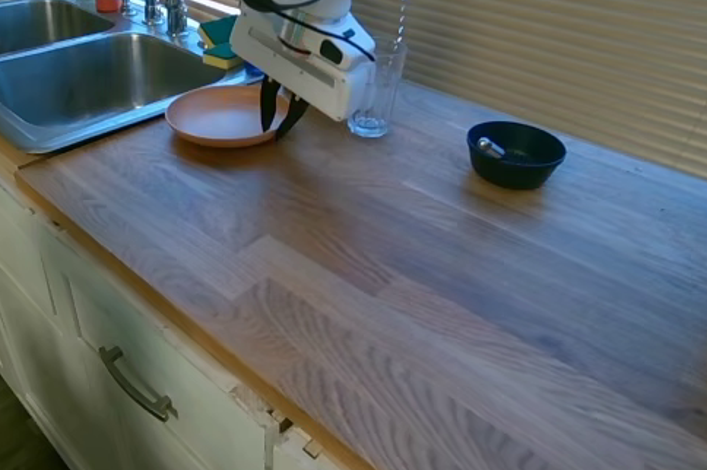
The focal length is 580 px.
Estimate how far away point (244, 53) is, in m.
0.776
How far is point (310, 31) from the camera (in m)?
0.666
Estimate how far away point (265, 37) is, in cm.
74.5
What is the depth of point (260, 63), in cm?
76.6
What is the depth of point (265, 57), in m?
0.757
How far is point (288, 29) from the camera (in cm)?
68.0
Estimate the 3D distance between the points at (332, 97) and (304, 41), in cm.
8.0
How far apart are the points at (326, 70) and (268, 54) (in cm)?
9.1
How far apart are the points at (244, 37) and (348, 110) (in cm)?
17.5
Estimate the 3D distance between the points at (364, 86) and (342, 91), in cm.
3.1
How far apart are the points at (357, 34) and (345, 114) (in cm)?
9.7
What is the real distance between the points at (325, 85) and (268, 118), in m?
0.129
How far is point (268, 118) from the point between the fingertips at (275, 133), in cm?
2.8
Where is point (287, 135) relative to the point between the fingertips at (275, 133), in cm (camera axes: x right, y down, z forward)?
1.6, 0.4, -2.5
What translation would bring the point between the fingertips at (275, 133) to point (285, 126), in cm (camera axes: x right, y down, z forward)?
1.4, -0.7, -3.6
